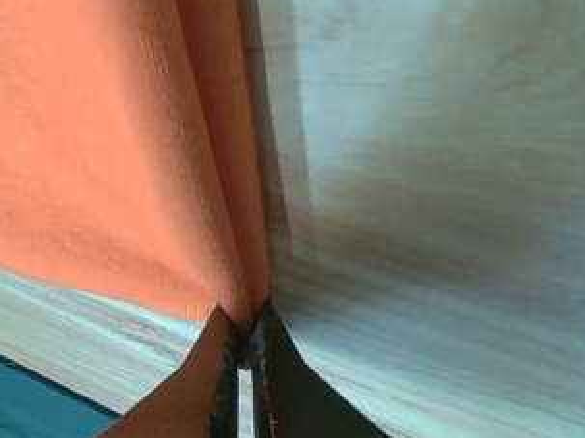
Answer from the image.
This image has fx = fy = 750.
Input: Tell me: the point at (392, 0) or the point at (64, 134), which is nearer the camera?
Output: the point at (392, 0)
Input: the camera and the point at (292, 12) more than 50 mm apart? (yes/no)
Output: yes
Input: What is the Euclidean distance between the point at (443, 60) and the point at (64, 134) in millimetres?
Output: around 71 mm
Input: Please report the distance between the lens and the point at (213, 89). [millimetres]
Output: around 106 mm
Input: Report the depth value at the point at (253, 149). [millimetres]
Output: around 113 mm
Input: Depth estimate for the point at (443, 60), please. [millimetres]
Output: around 87 mm
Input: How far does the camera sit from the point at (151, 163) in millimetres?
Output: around 120 mm
